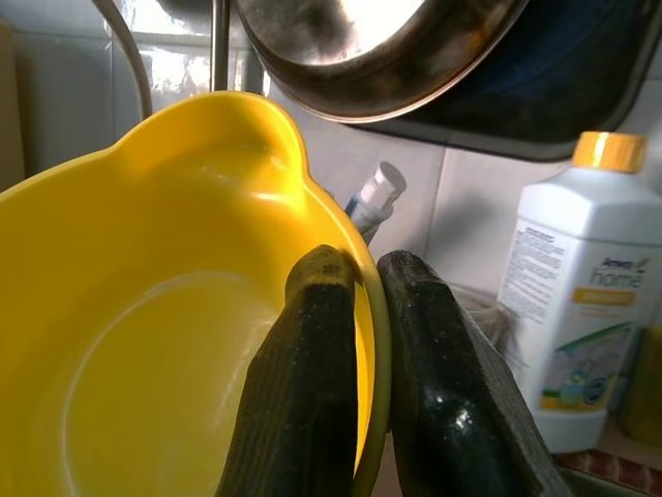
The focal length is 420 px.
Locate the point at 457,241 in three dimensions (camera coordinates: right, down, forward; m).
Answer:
(0.115, 0.001, 0.378)

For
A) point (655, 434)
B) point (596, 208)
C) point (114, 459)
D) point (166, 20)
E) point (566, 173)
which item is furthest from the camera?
point (166, 20)

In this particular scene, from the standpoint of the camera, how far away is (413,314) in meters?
0.070

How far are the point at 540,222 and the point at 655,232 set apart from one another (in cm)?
6.5

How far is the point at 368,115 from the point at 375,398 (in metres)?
0.299

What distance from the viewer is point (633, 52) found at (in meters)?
0.276

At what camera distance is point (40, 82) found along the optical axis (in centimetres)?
50.0

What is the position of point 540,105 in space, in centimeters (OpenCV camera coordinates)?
(15.0, -9.7, 29.8)

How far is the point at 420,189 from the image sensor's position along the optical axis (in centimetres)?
38.1

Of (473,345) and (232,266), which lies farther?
(232,266)

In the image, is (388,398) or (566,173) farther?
(566,173)

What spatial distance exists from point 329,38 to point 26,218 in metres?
0.255

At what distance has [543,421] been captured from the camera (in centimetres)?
28.8

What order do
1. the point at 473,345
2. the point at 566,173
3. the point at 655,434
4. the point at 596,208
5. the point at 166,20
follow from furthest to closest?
1. the point at 166,20
2. the point at 655,434
3. the point at 566,173
4. the point at 596,208
5. the point at 473,345

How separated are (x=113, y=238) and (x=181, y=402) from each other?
5.7cm

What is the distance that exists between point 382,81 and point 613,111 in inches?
6.42

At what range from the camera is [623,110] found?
0.966 feet

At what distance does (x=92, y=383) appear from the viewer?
13.7 cm

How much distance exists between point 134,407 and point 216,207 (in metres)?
0.071

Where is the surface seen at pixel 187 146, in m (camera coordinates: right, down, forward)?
(-0.046, -0.030, 0.133)

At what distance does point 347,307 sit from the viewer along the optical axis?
0.071 m

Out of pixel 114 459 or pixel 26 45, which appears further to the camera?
pixel 26 45

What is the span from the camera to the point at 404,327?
7.0 cm
